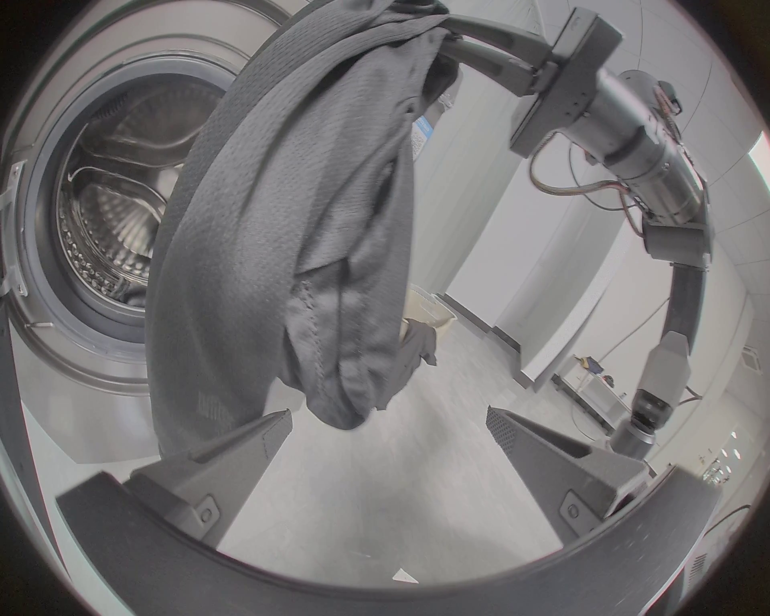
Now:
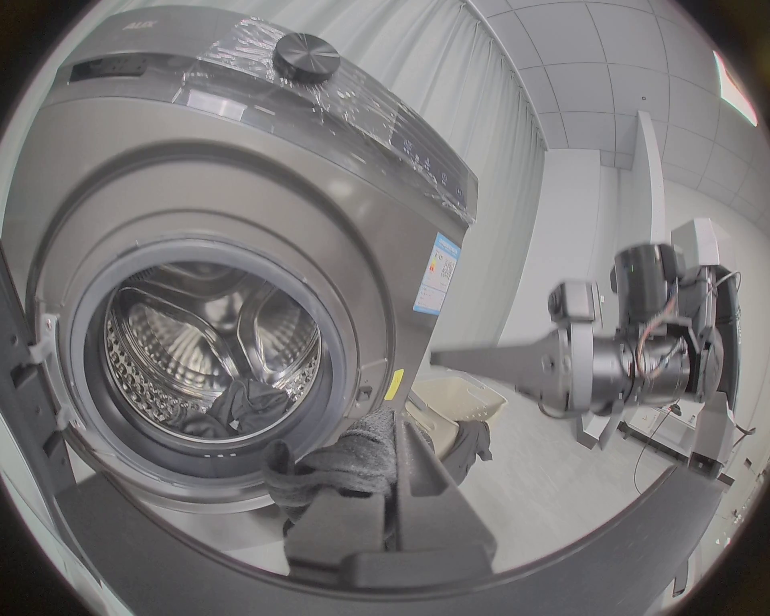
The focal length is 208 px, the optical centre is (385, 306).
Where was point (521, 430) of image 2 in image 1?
[464, 357]
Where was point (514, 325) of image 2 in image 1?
[474, 263]
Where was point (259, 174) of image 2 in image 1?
[255, 12]
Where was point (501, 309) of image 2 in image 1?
[465, 244]
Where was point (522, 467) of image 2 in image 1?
[462, 388]
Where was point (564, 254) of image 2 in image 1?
[538, 208]
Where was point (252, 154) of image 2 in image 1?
out of view
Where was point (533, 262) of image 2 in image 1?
[506, 207]
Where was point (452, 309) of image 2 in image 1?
[417, 230]
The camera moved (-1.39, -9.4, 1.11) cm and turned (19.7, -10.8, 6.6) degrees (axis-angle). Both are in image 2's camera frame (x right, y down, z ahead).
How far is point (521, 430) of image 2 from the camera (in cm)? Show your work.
Match in image 1: (464, 357)
Lens distortion: too large to triangulate
Estimated depth ≈ 108.7 cm
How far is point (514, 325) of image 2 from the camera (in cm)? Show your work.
Match in image 1: (474, 263)
Lens distortion: too large to triangulate
Estimated depth ≈ 210.9 cm
